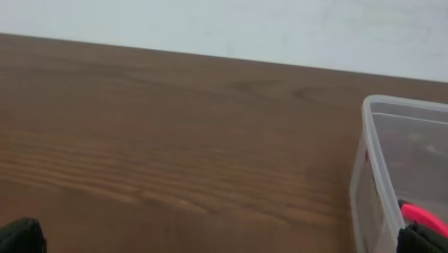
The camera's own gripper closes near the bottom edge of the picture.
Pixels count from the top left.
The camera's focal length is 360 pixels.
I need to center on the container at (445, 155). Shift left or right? Right
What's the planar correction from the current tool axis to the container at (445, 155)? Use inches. Right by 8.1 in, down by 4.3 in
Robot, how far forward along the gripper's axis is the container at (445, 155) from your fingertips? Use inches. 8.3 in
